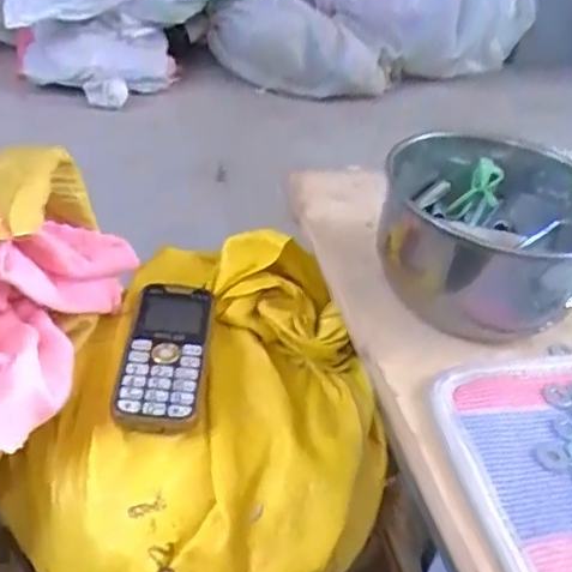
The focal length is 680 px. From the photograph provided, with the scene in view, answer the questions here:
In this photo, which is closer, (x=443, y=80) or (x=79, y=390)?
(x=79, y=390)

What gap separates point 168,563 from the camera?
42.1 centimetres

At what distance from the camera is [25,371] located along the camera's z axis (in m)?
0.42

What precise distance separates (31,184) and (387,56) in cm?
218.7

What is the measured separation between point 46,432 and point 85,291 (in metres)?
0.11

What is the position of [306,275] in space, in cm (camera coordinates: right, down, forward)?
(1.7, -0.9, 57.4)

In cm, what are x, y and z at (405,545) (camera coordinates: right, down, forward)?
(9.4, 20.4, 53.0)

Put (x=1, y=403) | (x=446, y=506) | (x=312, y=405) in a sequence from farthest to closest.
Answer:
(x=312, y=405) > (x=1, y=403) > (x=446, y=506)

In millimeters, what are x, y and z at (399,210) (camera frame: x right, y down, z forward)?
(85, -56, 507)

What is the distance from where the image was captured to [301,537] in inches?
17.20

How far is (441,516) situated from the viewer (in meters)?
0.37

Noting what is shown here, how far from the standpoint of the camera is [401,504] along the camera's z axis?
20.98 inches

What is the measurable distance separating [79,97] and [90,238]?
4.568ft

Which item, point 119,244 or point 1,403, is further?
point 119,244

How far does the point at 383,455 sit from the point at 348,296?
0.12m

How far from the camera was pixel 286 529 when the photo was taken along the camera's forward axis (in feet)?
1.44

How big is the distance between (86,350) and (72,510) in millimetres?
120

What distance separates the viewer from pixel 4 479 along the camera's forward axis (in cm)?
46.6

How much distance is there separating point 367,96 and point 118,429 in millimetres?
2240

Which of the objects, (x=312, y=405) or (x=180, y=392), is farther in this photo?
(x=312, y=405)

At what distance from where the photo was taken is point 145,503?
430 mm

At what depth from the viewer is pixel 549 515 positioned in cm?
36.4

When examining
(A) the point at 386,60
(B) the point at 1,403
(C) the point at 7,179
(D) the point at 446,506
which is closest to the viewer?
(D) the point at 446,506
